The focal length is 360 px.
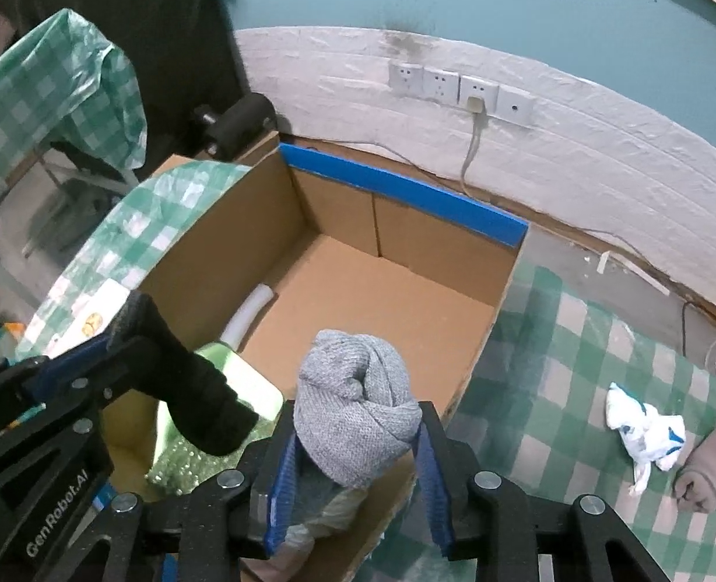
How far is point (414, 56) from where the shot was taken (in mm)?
677

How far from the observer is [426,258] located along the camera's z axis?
0.313m

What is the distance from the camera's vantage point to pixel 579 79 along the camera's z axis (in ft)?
1.676

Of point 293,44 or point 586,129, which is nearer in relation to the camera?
point 586,129

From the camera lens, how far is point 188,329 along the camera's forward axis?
0.294 metres

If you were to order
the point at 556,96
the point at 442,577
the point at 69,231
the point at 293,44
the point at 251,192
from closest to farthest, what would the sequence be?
the point at 442,577 → the point at 251,192 → the point at 556,96 → the point at 293,44 → the point at 69,231

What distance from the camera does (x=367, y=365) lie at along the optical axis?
0.096 metres

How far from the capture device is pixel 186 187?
1.482 feet

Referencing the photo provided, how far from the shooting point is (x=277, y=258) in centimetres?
36.7

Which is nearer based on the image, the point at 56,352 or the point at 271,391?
the point at 271,391

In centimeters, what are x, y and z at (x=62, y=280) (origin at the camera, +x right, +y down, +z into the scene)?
(-42.0, -2.6, 38.6)

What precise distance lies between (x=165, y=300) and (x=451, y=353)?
24.1cm

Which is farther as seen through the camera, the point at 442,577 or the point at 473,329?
the point at 473,329

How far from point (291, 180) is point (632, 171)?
71.1cm

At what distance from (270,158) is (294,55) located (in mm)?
743

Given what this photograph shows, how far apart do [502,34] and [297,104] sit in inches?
24.97

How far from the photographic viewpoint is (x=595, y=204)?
0.703m

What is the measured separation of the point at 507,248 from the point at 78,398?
10.33 inches

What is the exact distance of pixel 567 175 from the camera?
698 millimetres

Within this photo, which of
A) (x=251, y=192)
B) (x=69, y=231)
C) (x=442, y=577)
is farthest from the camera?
(x=69, y=231)

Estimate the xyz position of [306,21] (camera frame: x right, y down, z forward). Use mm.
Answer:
(-127, -682, 712)

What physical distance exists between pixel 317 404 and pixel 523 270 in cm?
29.2

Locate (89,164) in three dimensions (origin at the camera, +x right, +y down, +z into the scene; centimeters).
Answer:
(-84.2, -42.2, 85.6)
